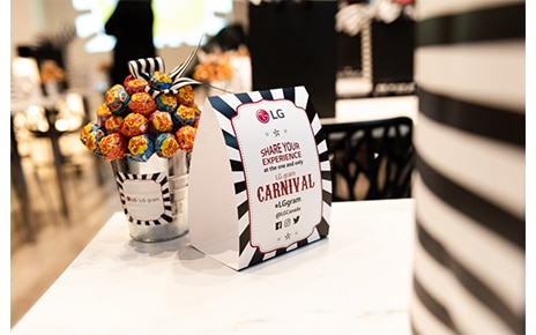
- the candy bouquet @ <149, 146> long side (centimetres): 24.2
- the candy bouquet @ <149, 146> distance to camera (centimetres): 99.8
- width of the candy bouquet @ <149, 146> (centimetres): 14.3
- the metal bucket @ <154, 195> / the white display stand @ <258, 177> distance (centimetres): 16.4
